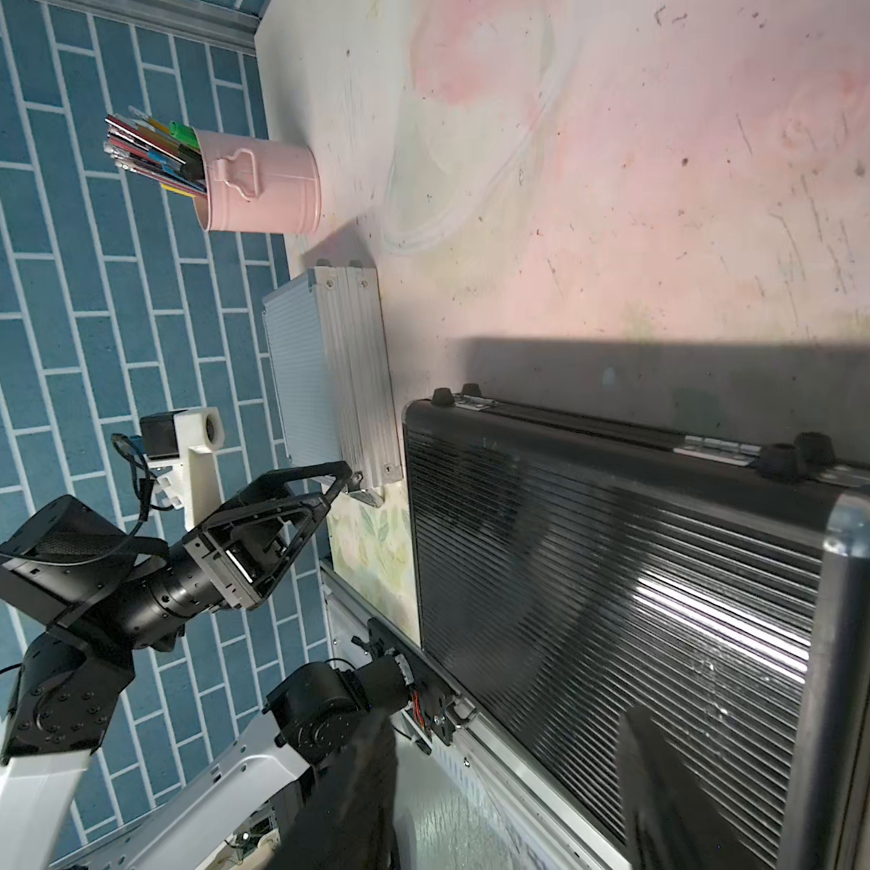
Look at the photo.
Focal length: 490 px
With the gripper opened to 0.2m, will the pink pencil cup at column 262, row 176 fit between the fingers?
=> yes
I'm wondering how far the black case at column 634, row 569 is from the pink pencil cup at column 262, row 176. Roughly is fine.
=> around 0.52m
